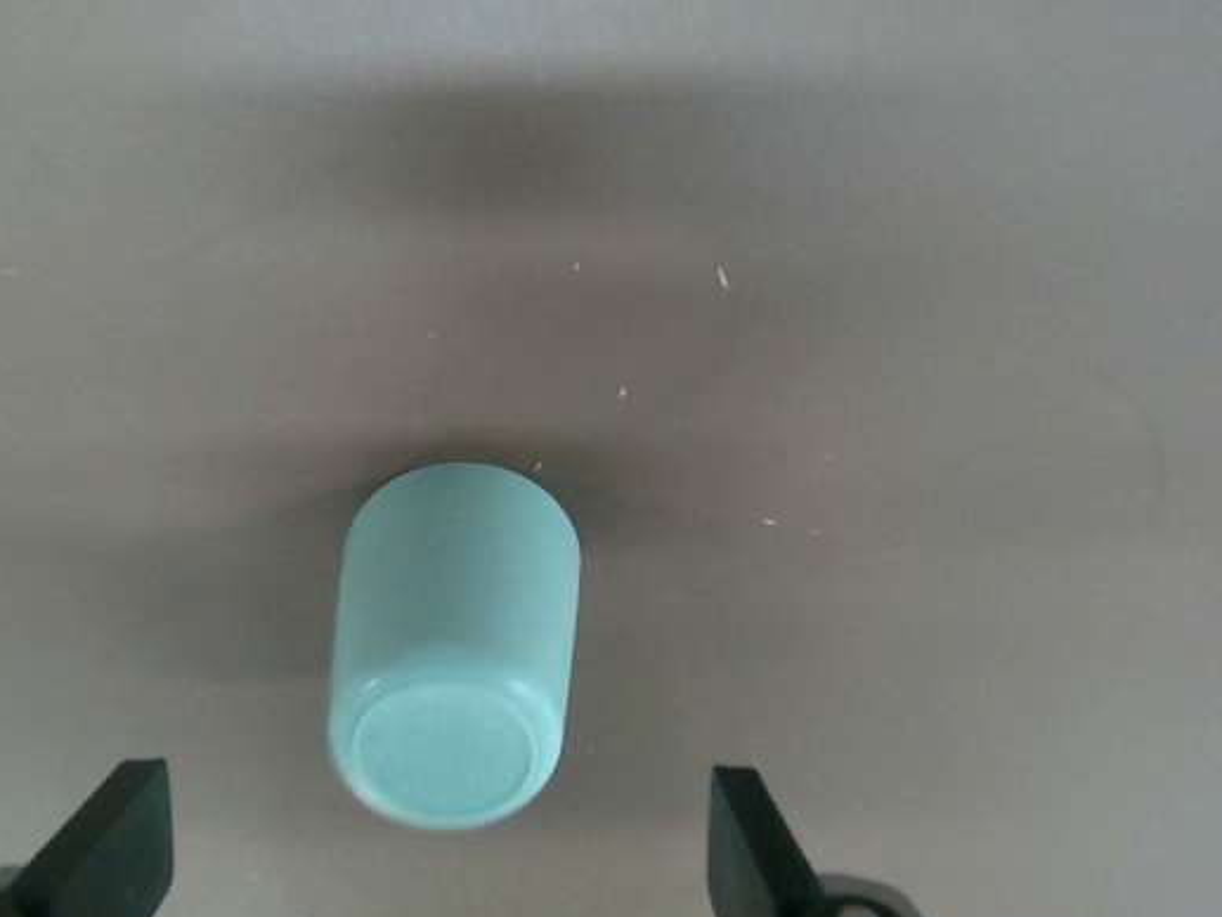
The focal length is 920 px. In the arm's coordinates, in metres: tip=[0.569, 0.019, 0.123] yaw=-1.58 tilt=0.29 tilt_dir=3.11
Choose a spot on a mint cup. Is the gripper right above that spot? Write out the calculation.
Mint cup: pixel (464, 556)
Spot straight below the gripper: (464, 573)
Offset right in the image ≈ 0.000 m
Offset up in the image ≈ -0.002 m
Image right, in the arm's axes = (cos(yaw), sin(yaw)) = (cos(-1.58), sin(-1.58)) = (-0.009, -1.000)
Image up, in the arm's axes = (-sin(yaw), cos(yaw)) = (1.000, -0.009)
Move = offset right * image right + offset up * image up = 0.000 * (-0.009, -1.000) + (-0.002) * (1.000, -0.009) = (-0.002, 0.000) m
Goal = tip + move = (0.569, 0.019) + (-0.002, 0.000) = (0.567, 0.019) m
Length of the move = sqrt((-0.002)^2 + 0.000^2) = 0.002 m
Lined up (within 0.02 m)? 0.002 < 0.02, so yes
